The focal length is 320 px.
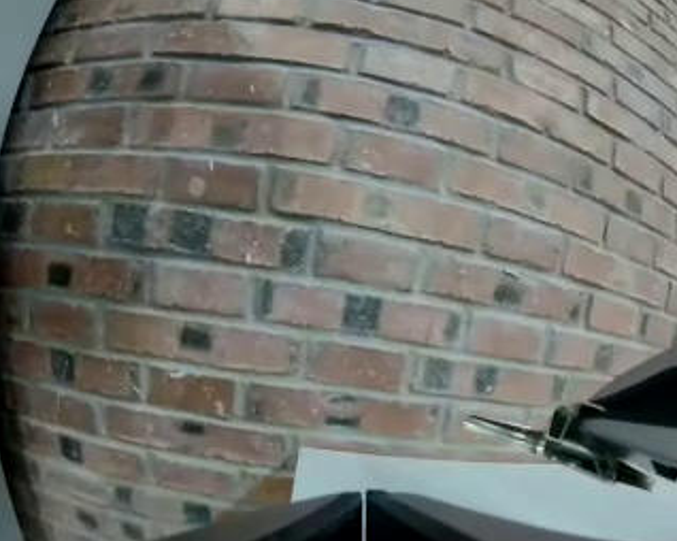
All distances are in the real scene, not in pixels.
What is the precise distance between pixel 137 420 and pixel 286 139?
0.369 m

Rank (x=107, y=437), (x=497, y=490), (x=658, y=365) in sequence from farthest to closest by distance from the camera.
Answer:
(x=107, y=437) → (x=497, y=490) → (x=658, y=365)

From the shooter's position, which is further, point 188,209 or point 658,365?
point 188,209

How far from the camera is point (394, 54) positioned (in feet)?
1.169

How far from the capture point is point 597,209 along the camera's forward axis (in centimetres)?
36.8

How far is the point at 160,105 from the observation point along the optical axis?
1.115 feet

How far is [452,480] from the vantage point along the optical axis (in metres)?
0.299

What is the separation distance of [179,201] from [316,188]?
14.8cm

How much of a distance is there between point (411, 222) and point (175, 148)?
273 mm

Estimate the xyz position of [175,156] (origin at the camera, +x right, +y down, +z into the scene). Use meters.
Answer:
(-0.178, -0.130, 0.340)

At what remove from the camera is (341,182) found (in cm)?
34.9

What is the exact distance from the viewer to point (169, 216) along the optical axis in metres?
0.338

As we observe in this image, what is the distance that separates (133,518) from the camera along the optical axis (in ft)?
1.054

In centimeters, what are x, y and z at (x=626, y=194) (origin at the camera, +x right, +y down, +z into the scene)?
(41.1, -13.1, 37.3)

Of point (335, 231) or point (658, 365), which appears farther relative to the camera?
point (335, 231)

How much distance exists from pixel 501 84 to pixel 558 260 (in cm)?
23.5

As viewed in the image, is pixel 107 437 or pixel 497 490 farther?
pixel 107 437

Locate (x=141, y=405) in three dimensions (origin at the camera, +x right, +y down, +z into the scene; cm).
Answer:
(-23.9, 15.1, 32.9)

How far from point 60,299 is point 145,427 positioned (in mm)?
188

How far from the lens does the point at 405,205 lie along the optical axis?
1.157ft

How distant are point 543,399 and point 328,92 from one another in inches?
18.28

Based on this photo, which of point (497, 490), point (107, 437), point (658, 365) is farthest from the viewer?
point (107, 437)

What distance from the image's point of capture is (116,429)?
326 mm
